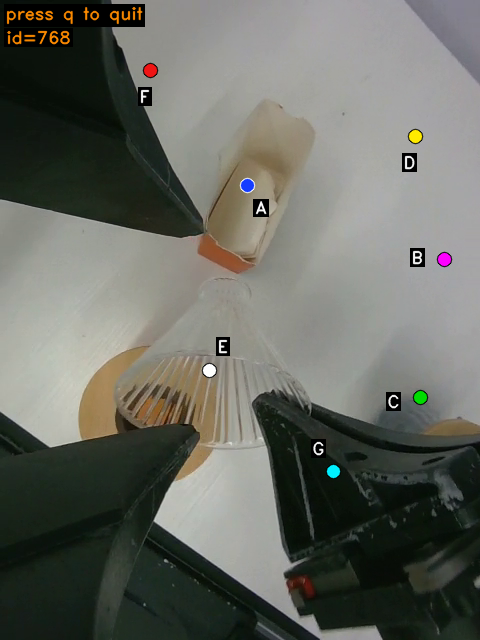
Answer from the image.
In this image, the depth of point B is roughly 20.3 inches.
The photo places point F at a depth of 17.5 inches.
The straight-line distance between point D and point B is 6.4 inches.
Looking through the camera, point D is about 19.6 inches away.
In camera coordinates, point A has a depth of 14.9 inches.
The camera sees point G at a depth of 6.4 inches.
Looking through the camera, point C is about 20.5 inches away.
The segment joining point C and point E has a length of 15.8 inches.
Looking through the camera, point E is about 8.8 inches away.
